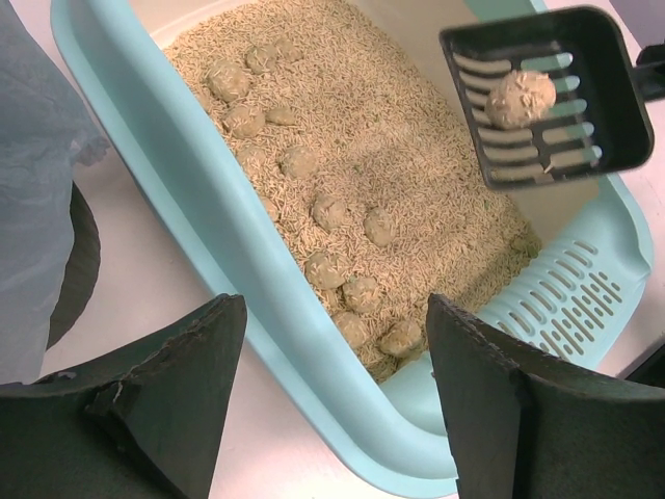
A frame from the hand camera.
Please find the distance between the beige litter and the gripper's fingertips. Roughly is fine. 28 centimeters.
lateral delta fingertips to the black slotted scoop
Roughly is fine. Right by 16 centimeters.
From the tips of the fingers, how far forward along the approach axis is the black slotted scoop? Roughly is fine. 13 centimeters.
